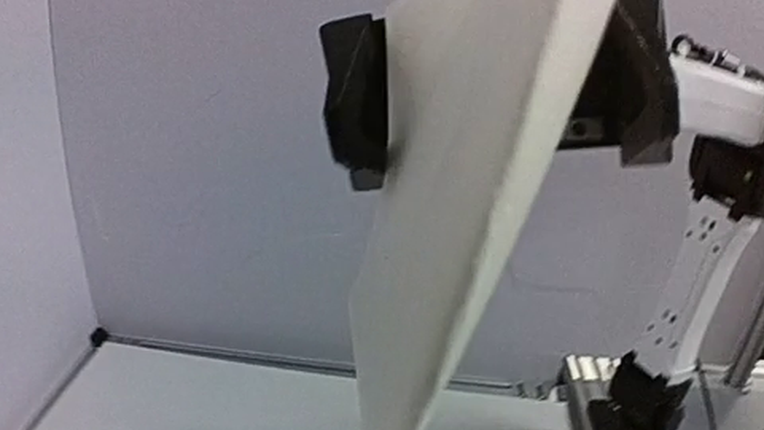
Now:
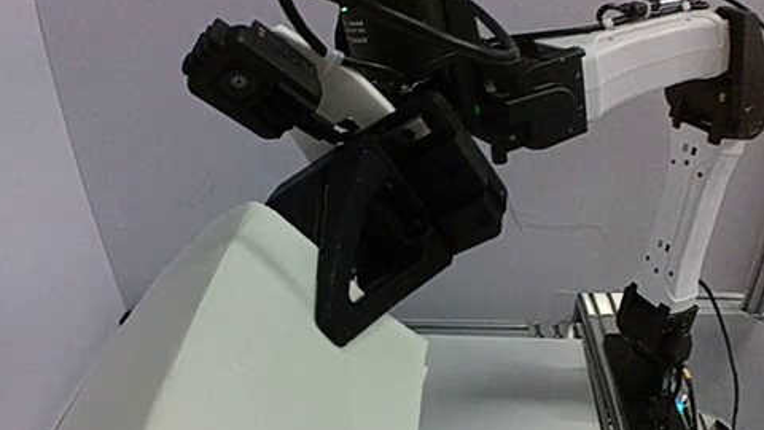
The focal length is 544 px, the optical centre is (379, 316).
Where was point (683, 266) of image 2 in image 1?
[686, 339]
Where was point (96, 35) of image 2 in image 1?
[106, 32]
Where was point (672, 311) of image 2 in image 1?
[669, 383]
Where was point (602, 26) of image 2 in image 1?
moved
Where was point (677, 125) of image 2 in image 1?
[698, 197]
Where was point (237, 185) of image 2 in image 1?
[231, 209]
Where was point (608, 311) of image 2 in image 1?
[594, 376]
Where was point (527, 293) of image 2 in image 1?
[513, 351]
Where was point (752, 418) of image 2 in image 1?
out of view
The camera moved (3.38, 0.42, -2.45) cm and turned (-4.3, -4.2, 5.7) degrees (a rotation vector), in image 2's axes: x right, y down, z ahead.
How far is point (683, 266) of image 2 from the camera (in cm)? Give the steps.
Same point in image 1: (686, 339)
Lens distortion: too large to triangulate
Estimated depth ≈ 48.8 cm
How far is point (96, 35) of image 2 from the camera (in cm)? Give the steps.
Same point in image 1: (106, 32)
Lens distortion: too large to triangulate
Estimated depth ≈ 59.4 cm
